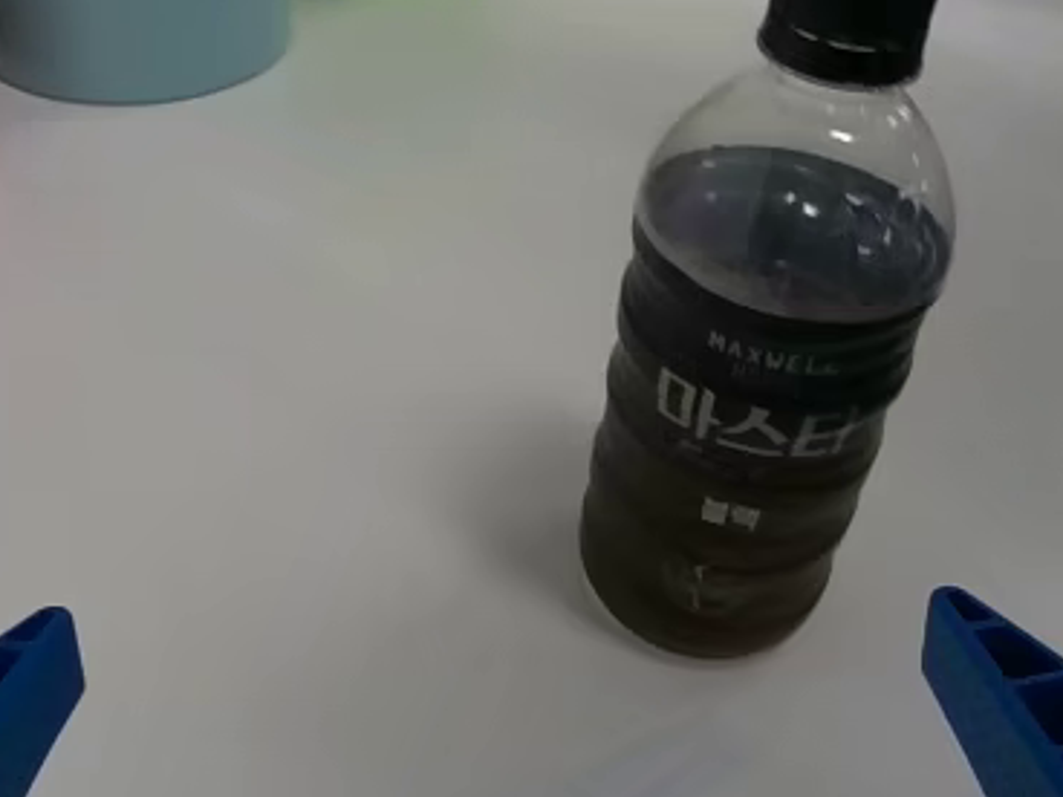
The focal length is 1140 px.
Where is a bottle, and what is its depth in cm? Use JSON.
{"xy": [764, 347], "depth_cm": 23.1}
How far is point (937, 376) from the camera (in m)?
0.40
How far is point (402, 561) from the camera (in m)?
0.32
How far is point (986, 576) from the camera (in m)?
0.33
